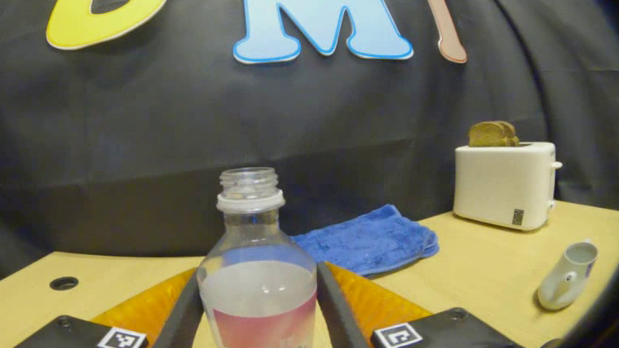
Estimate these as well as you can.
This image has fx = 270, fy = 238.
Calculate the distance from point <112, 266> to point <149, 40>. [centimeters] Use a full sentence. A string stretched from point <112, 266> to point <149, 40> would measure 48.8 cm.
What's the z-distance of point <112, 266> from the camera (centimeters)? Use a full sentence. From the viewpoint of this photo, point <112, 266> is 34.8 cm away.
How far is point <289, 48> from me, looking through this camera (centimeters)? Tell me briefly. The distance from the camera to point <289, 48> is 41.9 cm.
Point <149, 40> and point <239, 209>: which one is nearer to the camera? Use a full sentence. Comparing point <149, 40> and point <239, 209>, the smaller distance from the camera belongs to point <239, 209>.
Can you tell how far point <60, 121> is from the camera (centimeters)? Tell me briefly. The camera's distance to point <60, 121> comes out to 30.5 cm.
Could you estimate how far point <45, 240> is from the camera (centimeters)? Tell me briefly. The camera's distance to point <45, 240> comes out to 31.8 cm.
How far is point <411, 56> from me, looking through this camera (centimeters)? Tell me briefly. The range from the camera to point <411, 56> is 49.9 cm.
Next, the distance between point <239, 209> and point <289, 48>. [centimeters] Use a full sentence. The direct distance between point <239, 209> and point <289, 48> works out to 41.6 cm.
